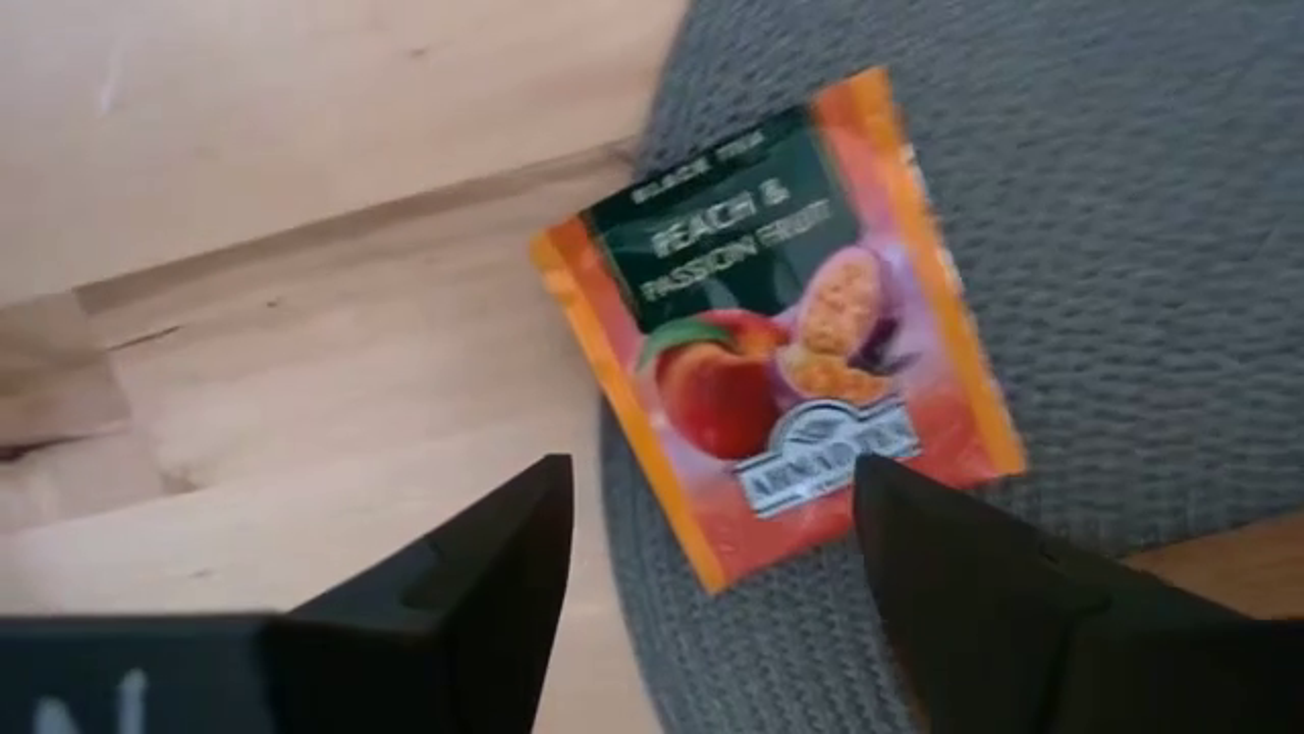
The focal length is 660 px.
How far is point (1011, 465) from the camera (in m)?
0.122
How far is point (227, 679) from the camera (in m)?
0.035
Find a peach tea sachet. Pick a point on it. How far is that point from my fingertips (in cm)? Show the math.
Where the fingertips would meet: pixel (718, 488), depth: about 11.0 cm
Peach tea sachet: pixel (754, 284), depth: about 11.5 cm
Ahead = object depth - fingertip depth = 11.5 - 11.0 = 0.5 cm
Right of the fingertips: about 0.7 cm
Down from the fingertips: about -3.5 cm
Total distance = sqrt(ahead^2 + right^2 + down^2) = sqrt(0.5^2 + 0.7^2 + (-3.5)^2) = 3.6 cm
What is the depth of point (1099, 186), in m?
0.114
